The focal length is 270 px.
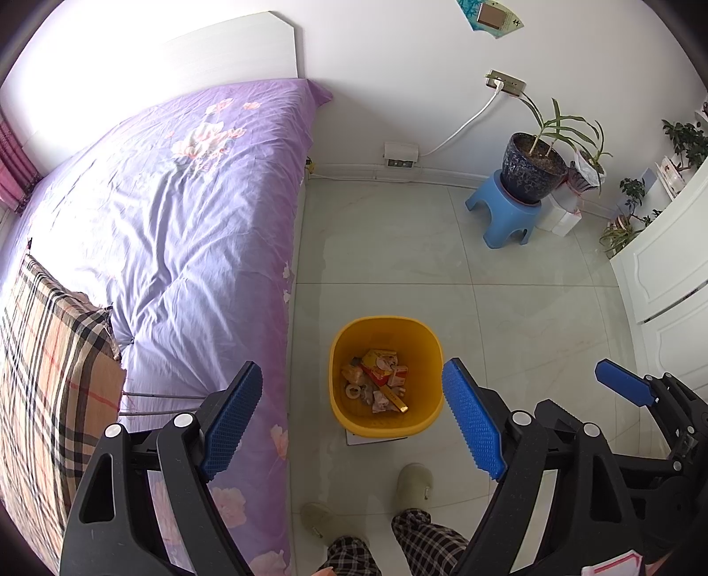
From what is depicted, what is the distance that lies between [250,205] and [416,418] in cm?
50.8

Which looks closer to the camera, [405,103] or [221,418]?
[221,418]

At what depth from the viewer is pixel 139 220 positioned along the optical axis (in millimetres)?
481

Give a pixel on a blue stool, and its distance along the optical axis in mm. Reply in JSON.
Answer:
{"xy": [509, 213], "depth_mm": 875}

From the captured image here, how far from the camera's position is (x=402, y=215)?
1.081 meters

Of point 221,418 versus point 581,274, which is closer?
point 221,418

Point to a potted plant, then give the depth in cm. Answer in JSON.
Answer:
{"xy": [536, 169], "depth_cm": 67.6}

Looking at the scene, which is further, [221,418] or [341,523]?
[341,523]

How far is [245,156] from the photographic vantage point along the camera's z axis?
521 mm

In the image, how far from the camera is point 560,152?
0.821 m

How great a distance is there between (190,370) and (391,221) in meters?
0.911

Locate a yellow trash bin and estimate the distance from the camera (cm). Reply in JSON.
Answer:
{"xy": [427, 355], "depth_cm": 53.5}

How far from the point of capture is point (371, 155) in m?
1.047

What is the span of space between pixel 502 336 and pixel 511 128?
2.775 feet

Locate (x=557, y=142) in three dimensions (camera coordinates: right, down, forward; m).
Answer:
(0.877, -0.640, 0.785)

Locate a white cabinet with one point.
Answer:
[664,275]

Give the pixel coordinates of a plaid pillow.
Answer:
(44, 346)

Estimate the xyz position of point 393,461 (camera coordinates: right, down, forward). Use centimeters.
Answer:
(12.4, 51.5, 70.5)

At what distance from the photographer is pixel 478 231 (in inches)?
41.73

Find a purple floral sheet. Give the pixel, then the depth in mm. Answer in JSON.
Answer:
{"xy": [177, 200], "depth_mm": 499}

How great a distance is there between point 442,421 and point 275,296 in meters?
0.646

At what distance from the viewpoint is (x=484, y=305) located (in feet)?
3.022

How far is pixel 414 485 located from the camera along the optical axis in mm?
626
